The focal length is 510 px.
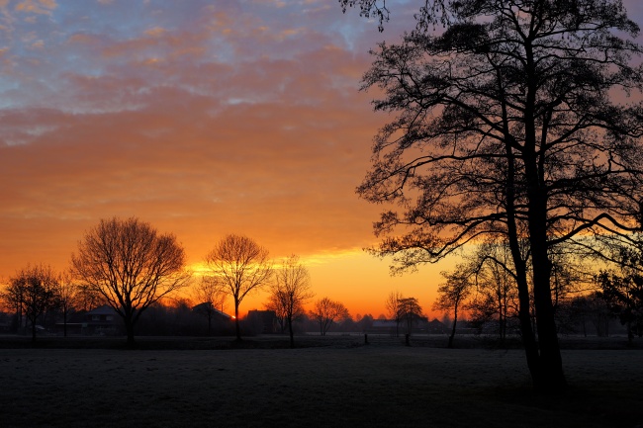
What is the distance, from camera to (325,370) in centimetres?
2808

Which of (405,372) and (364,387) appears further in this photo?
(405,372)

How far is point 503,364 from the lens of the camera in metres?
32.7

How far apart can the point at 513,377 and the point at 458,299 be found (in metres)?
6.01

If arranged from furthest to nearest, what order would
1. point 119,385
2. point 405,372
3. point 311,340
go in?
point 311,340, point 405,372, point 119,385

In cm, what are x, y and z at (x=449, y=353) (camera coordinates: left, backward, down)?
(-1204, -4816, 1311)

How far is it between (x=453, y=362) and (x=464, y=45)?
23.8m

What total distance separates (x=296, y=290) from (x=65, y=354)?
1327 inches

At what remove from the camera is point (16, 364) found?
93.4 ft

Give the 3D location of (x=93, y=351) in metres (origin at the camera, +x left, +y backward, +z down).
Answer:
(22.83, -51.31, 13.77)

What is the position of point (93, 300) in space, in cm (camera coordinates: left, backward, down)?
(2696, -6059, 1029)

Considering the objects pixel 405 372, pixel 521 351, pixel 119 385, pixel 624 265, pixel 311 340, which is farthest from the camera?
pixel 311 340

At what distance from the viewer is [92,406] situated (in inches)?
578

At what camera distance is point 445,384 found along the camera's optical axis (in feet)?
72.2

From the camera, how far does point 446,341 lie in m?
68.4

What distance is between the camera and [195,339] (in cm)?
6981

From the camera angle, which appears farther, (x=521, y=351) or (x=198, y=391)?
(x=521, y=351)

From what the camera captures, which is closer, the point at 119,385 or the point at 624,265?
the point at 624,265

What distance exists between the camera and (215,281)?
2758 inches

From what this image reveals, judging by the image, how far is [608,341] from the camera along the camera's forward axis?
67312mm

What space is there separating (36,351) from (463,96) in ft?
157

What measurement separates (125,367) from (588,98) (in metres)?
25.3

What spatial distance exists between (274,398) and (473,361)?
23498 mm
